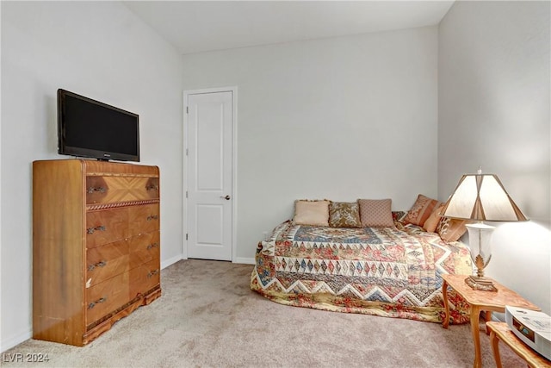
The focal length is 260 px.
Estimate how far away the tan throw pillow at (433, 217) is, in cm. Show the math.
Edge pixels: (442, 202), (427, 232)
Actual span ≈ 33.9 cm
Apparent span = √((442 - 427)² + (232 - 202)²) = 34 px
Distance = focal length × actual span / apparent span = 260 × 33.9 / 34 = 259.2 cm
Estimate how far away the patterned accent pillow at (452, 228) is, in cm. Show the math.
Edge pixels: (436, 230), (466, 230)
Actual span ≈ 26.6 cm
Apparent span = 466 - 436 = 30 px
Distance = focal length × actual span / apparent span = 260 × 26.6 / 30 = 230.5 cm
